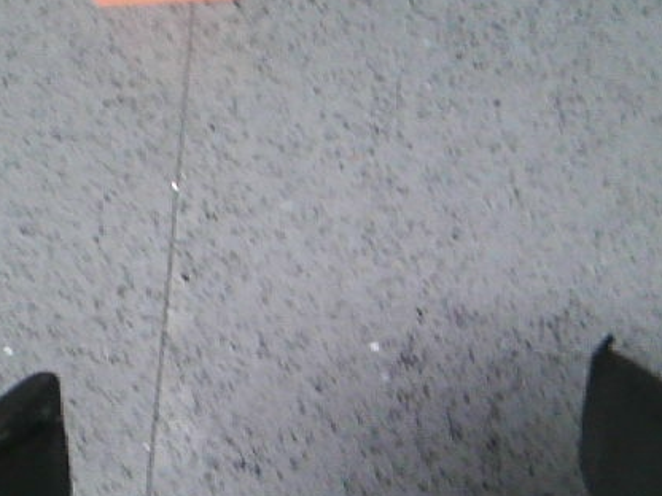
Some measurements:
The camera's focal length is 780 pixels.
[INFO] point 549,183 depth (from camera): 27.9 centimeters
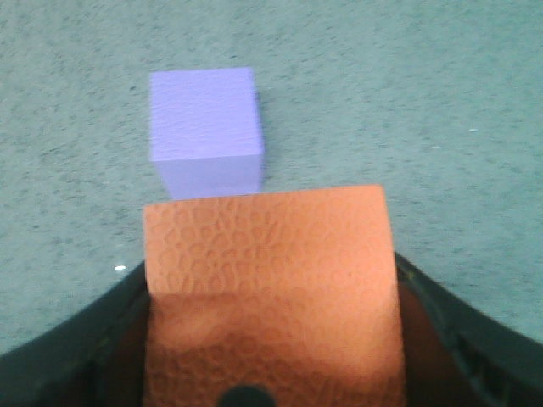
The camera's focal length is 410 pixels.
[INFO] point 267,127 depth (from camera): 30.4 centimeters
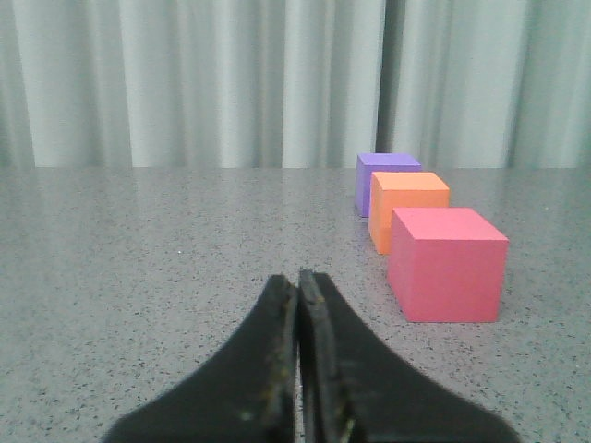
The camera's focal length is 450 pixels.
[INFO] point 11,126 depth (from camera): 69.6 centimeters
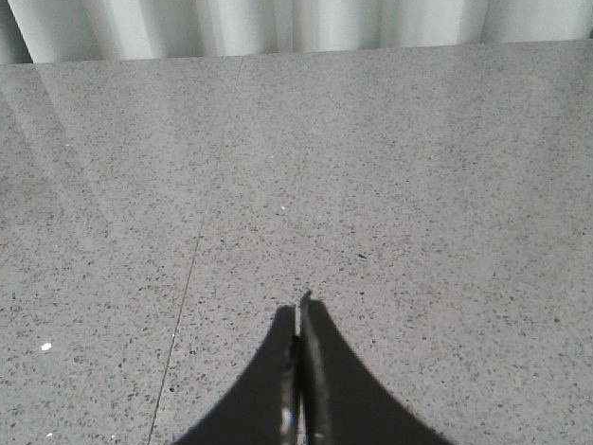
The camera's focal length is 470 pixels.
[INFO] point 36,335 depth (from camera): 30.2 centimeters
